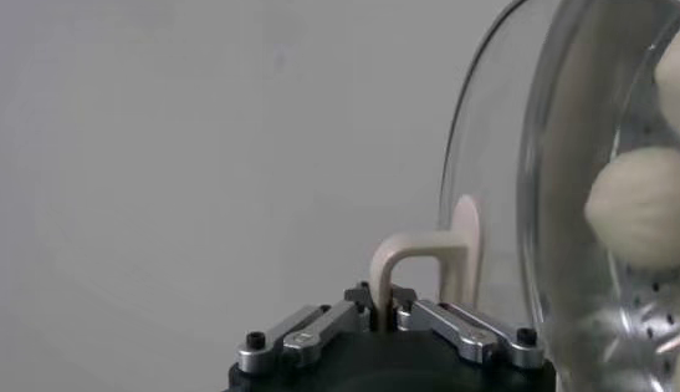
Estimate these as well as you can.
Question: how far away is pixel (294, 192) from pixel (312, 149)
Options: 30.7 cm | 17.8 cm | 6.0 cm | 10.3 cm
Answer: 6.0 cm

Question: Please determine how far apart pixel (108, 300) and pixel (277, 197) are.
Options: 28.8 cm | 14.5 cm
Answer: 28.8 cm

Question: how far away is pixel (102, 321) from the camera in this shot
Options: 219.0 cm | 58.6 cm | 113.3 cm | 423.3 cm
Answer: 58.6 cm

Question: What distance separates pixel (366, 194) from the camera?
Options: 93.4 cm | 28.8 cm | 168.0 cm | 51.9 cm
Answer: 51.9 cm

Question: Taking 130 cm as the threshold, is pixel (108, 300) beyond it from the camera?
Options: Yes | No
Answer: No

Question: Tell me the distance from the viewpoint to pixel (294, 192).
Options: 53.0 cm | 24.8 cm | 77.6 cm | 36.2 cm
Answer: 53.0 cm

